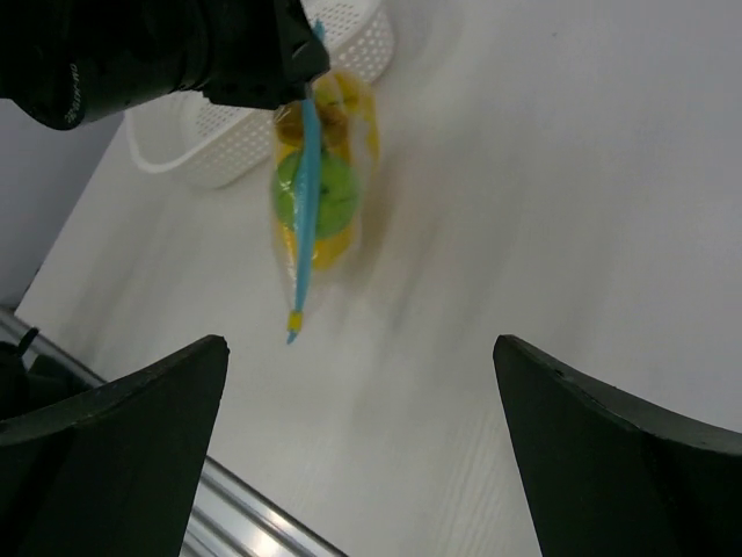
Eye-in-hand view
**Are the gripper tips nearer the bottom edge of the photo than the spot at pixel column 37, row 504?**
no

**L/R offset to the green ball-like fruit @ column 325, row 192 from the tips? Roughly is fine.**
3 cm to the left

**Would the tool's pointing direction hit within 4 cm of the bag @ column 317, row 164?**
no

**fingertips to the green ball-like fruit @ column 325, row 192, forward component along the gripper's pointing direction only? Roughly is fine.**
18 cm

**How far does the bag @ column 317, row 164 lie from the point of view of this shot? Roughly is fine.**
31 cm

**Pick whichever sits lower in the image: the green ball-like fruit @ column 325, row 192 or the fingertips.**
the fingertips

